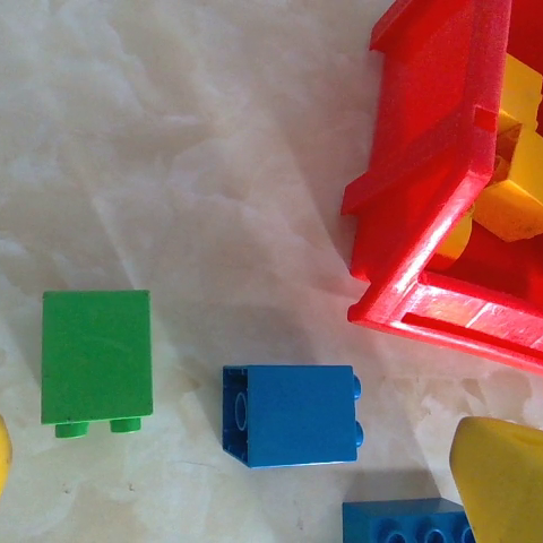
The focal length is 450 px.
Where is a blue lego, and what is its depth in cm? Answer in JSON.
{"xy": [290, 413], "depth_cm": 14.4}
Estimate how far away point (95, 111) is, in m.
0.179
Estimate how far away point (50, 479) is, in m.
0.150
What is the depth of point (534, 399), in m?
0.210
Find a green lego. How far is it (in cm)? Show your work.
Pixel: (96, 358)
Edges: (96, 291), (96, 421)
Span in pixels = 421 - 291 = 130 px
Physical span ≈ 3.8 cm
Distance = focal length · physical span / span in pixels = 450 · 3.8 / 130 = 13.2 cm
